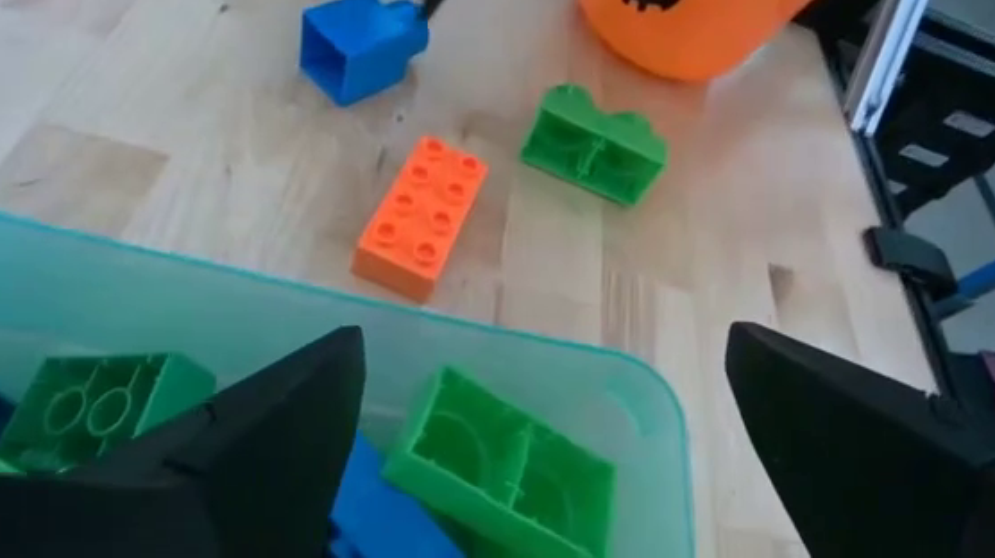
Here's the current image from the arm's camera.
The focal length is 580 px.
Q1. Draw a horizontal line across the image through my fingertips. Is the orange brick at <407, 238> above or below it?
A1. above

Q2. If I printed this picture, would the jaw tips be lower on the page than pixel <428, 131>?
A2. yes

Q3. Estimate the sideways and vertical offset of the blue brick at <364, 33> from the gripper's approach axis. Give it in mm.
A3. 65 mm to the left, 55 mm up

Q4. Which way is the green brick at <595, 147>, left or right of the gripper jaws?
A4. right

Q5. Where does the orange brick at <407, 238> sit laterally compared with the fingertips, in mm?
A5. 41 mm to the left

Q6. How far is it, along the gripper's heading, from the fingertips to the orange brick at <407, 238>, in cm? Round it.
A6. 11 cm

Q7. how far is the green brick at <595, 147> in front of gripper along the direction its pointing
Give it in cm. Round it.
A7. 17 cm

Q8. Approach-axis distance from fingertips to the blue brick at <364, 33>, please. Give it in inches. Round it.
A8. 7 in

